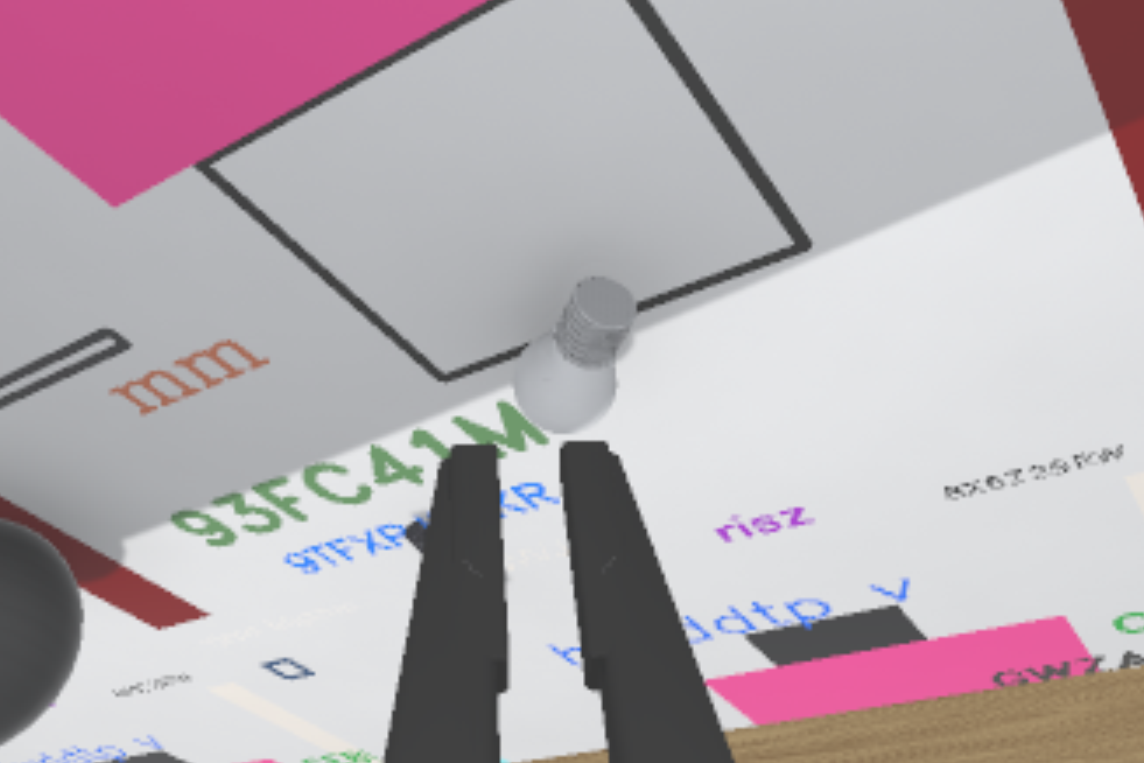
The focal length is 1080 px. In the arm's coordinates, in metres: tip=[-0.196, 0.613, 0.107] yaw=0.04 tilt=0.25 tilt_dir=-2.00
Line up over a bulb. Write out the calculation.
Bulb: pixel (575, 358)
Where the gripper would land: (546, 191)
Error right in the picture ≈ 0.008 m
Error up in the picture ≈ -0.030 m
Picture right, in the arm's axes = (cos(yaw), sin(yaw)) = (cos(0.04), sin(0.04)) = (0.999, 0.040)
Picture up, in the arm's axes = (-sin(yaw), cos(yaw)) = (-0.040, 0.999)
Move = error right * picture right + error up * picture up = 0.008 * (0.999, 0.040) + (-0.030) * (-0.040, 0.999) = (0.009, -0.030) m
Target = tip + move = (-0.196, 0.613) + (0.009, -0.030) = (-0.187, 0.583) m
Distance to move = sqrt(0.009^2 + (-0.030)^2) = 0.031 m
Already lined up (within 0.02 m)? 0.031 >= 0.02, so no
